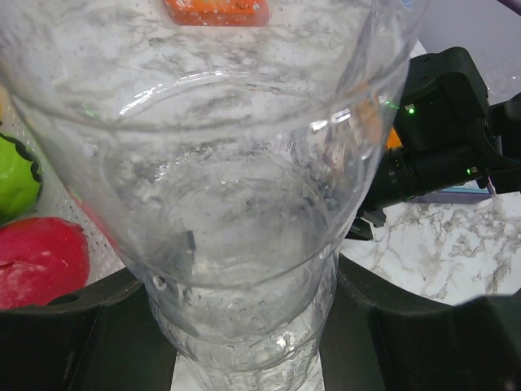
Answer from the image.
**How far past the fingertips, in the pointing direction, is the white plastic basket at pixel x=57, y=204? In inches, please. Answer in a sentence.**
The approach-axis offset between the TCP and the white plastic basket at pixel x=57, y=204 is 4.8 in.

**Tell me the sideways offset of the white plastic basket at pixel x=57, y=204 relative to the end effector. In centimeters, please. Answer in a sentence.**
The lateral move that lines the hand up with the white plastic basket at pixel x=57, y=204 is 20.3 cm left.

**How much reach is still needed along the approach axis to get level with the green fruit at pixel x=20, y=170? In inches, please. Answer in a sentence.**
The forward distance from the fingertips along the approach axis to the green fruit at pixel x=20, y=170 is 3.9 in.

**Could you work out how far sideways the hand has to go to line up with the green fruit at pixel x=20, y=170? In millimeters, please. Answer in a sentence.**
The sideways correction needed to align the end effector with the green fruit at pixel x=20, y=170 is 188 mm left.

